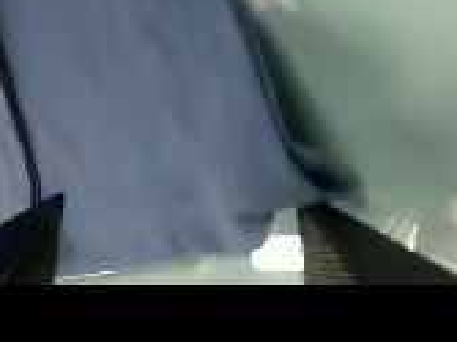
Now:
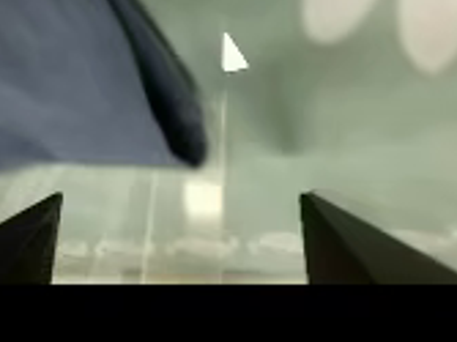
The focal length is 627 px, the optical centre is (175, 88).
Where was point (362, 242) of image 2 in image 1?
on the gripper
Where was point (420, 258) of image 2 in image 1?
on the gripper
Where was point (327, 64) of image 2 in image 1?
out of view
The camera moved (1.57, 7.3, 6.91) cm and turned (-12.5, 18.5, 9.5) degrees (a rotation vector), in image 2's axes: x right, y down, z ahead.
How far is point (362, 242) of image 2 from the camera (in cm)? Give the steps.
Match in image 1: it moves with the camera, so can't triangulate
Depth ≈ 15.5 cm
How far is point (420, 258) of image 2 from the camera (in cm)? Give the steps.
Match in image 1: it moves with the camera, so can't triangulate
Depth ≈ 14.5 cm
